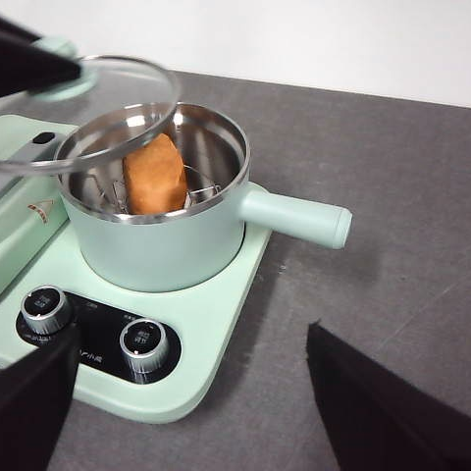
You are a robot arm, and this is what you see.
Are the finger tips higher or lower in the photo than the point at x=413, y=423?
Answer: higher
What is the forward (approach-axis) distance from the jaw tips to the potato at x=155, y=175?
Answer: 23.2 centimetres
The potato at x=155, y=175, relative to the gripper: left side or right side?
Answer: left
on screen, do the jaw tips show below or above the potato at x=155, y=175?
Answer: below
